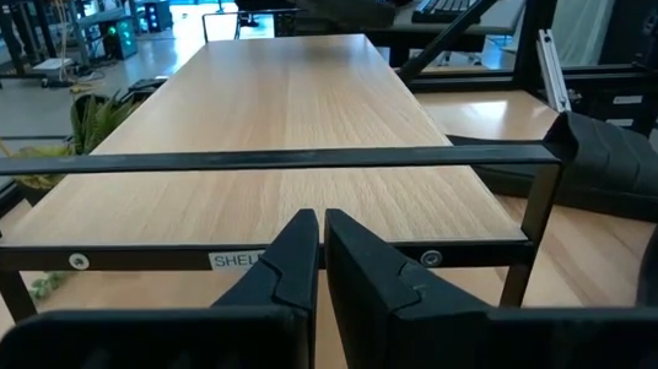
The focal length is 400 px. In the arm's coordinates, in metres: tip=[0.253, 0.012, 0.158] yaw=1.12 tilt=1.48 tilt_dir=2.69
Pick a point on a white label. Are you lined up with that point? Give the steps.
White label: at (241, 259)
Where the gripper would land if lowered straight down: below the picture
Gap right in the picture: about -0.025 m
Gap up in the picture: about 0.018 m
Picture right, in the arm's axes = (cos(yaw), sin(yaw)) = (cos(1.12), sin(1.12)) = (0.436, 0.900)
Picture up, in the arm's axes = (-sin(yaw), cos(yaw)) = (-0.900, 0.436)
Move = gap right * picture right + gap up * picture up = -0.025 * (0.436, 0.900) + 0.018 * (-0.900, 0.436) = (-0.027, -0.015) m
Goal = tip + move = (0.253, 0.012) + (-0.027, -0.015) = (0.226, -0.003) m
Distance to move = sqrt((-0.027)^2 + (-0.015)^2) = 0.031 m
Lined up (within 0.02 m)? 0.031 >= 0.02, so no
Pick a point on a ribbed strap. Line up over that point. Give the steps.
Ribbed strap: at (616, 162)
Where the gripper would land if lowered straight down: below the picture
Gap right in the picture: about 0.297 m
Gap up in the picture: about 0.237 m
Picture right, in the arm's axes = (cos(yaw), sin(yaw)) = (cos(1.12), sin(1.12)) = (0.436, 0.900)
Picture up, in the arm's axes = (-sin(yaw), cos(yaw)) = (-0.900, 0.436)
Move = gap right * picture right + gap up * picture up = 0.297 * (0.436, 0.900) + 0.237 * (-0.900, 0.436) = (-0.084, 0.371) m
Goal = tip + move = (0.253, 0.012) + (-0.084, 0.371) = (0.169, 0.383) m
Distance to move = sqrt((-0.084)^2 + 0.371^2) = 0.380 m
Lined up already (within 0.02 m)? 0.380 >= 0.02, so no
